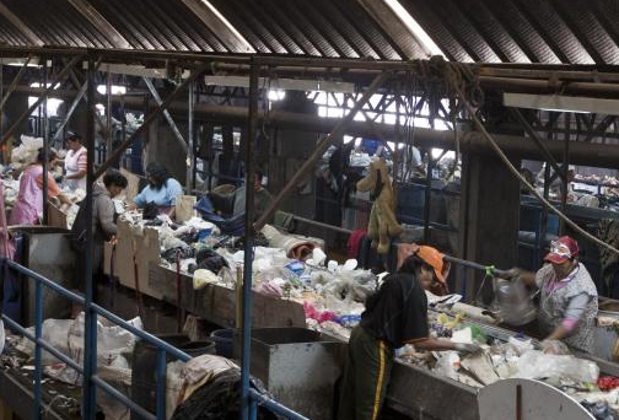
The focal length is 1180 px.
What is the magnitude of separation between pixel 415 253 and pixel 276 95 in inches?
533

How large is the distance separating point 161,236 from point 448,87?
6.31 metres

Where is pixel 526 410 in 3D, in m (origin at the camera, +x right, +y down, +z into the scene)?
(1.19, 1.10, 6.56)

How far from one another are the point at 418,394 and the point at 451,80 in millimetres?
2280

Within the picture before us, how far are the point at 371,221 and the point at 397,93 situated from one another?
209 centimetres

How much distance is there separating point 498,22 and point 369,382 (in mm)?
7999

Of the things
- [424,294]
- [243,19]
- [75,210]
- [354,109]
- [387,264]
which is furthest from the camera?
[243,19]

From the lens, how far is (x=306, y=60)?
23.2ft

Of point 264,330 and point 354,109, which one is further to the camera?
point 264,330

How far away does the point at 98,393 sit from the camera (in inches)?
339

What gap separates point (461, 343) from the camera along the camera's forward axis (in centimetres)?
791

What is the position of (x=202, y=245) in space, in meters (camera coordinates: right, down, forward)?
(-1.09, 0.36, 11.97)

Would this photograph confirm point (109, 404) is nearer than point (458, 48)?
Yes

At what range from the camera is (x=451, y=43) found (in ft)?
52.1

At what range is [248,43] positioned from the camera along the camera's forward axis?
21631mm

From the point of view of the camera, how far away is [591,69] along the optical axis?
12.3 m

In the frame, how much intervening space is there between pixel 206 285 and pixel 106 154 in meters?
11.8

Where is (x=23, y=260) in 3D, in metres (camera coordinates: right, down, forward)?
(-2.77, 0.50, 11.33)

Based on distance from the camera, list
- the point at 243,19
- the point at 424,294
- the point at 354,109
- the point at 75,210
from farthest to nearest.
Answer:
the point at 243,19, the point at 75,210, the point at 424,294, the point at 354,109

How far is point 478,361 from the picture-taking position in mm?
7967

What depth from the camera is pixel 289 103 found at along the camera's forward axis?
21.1 m

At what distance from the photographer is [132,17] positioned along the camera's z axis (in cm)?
2436

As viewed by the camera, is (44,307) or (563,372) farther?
(44,307)
